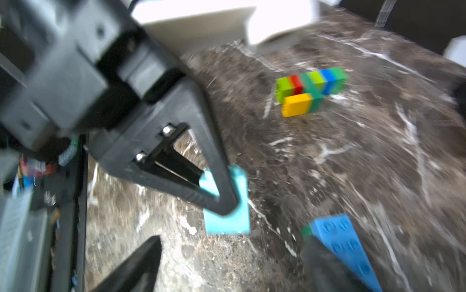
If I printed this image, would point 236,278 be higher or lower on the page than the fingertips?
Point 236,278 is lower in the image.
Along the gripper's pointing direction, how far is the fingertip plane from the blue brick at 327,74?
The forward offset of the blue brick at 327,74 from the gripper's fingertips along the approach axis is 26.1 centimetres.
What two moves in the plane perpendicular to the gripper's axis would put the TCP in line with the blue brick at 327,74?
The alignment correction needed for the blue brick at 327,74 in the gripper's frame is 17.4 centimetres right and 6.9 centimetres up.
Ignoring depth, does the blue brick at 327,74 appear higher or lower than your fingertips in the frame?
In the frame, the blue brick at 327,74 appears higher than the fingertips.
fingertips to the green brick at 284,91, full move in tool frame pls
In the end effector's own frame, reaching the green brick at 284,91 takes a move of 9.3 centimetres right, 4.3 centimetres up and 24.3 centimetres forward.
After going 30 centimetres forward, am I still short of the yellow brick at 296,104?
No.
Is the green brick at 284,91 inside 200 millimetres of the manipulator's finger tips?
No.
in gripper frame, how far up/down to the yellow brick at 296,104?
The up/down offset of the yellow brick at 296,104 from the tool axis, in the tool frame, is 2.9 centimetres up.
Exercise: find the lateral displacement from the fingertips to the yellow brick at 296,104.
The off-center distance of the yellow brick at 296,104 from the gripper centerline is 10.9 centimetres right.
